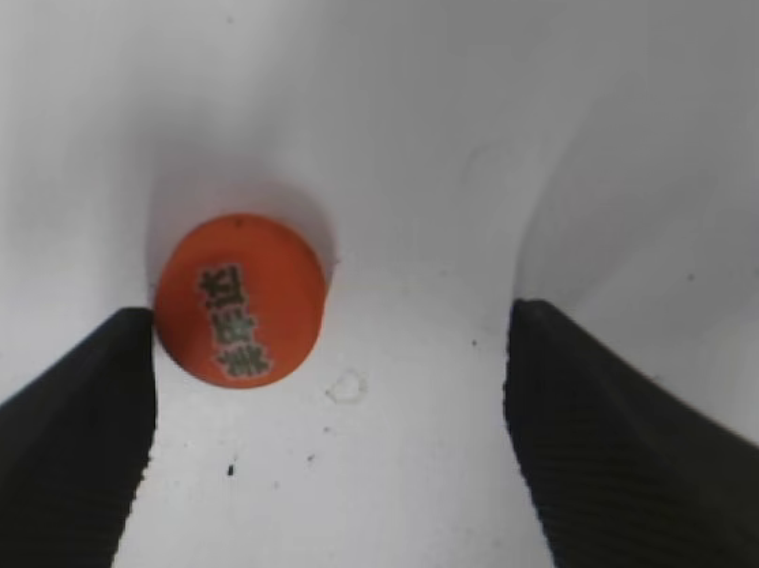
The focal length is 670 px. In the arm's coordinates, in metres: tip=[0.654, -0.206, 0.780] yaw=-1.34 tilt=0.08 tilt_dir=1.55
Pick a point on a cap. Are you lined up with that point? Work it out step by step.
Cap: at (239, 300)
Where the gripper would land: (334, 341)
Gap right in the image: about -0.015 m
Gap up in the image: about 0.015 m
Image right, in the arm's axes = (cos(yaw), sin(yaw)) = (cos(-1.34), sin(-1.34)) = (0.229, -0.973)
Image up, in the arm's axes = (-sin(yaw), cos(yaw)) = (0.973, 0.229)
Move = gap right * image right + gap up * image up = -0.015 * (0.229, -0.973) + 0.015 * (0.973, 0.229) = (0.011, 0.018) m
New position = tip + move = (0.654, -0.206) + (0.011, 0.018) = (0.665, -0.188) m
Distance to move = sqrt(0.011^2 + 0.018^2) = 0.021 m
Lined up (within 0.02 m)? 0.021 >= 0.02, so no
